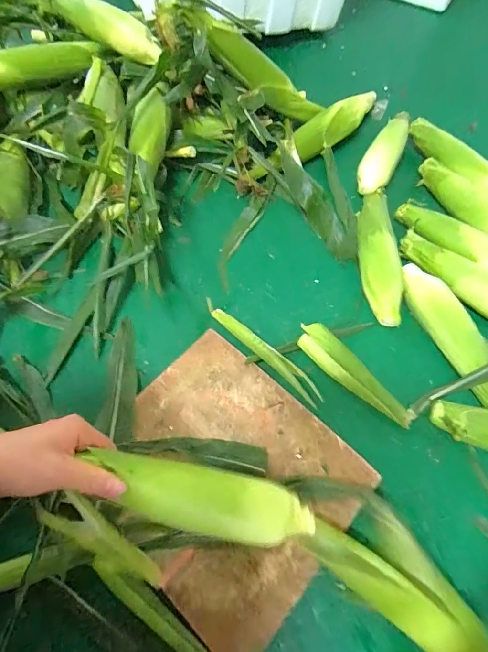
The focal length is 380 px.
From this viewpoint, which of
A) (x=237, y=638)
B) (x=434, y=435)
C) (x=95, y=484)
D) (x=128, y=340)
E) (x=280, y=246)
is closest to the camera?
(x=95, y=484)

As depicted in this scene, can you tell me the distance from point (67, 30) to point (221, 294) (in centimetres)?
55.7

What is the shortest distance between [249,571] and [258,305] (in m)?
0.34

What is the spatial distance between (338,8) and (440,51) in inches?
10.86

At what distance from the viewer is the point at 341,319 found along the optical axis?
22.56 inches

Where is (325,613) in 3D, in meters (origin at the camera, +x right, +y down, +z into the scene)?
(0.090, 0.314, 0.425)

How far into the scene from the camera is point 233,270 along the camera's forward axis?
0.61 m

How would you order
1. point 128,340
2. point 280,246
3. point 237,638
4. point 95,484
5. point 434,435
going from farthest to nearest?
point 280,246 → point 128,340 → point 434,435 → point 237,638 → point 95,484

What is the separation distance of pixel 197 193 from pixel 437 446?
54.6 cm

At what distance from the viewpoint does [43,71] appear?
616 millimetres

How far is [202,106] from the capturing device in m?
0.66

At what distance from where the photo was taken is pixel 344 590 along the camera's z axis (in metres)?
0.43

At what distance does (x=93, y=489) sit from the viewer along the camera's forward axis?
1.038ft

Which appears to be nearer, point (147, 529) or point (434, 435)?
point (147, 529)

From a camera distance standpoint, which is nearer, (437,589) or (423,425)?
(437,589)

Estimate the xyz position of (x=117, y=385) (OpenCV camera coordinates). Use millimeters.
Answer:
(-177, 82, 533)

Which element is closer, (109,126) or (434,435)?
(434,435)

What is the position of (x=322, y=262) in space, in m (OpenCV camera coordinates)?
(0.126, -0.102, 0.603)

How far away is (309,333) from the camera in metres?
0.54

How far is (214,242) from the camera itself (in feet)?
2.05

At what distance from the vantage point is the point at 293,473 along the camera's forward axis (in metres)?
0.47

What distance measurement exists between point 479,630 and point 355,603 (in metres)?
0.12

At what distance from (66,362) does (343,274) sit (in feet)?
1.42
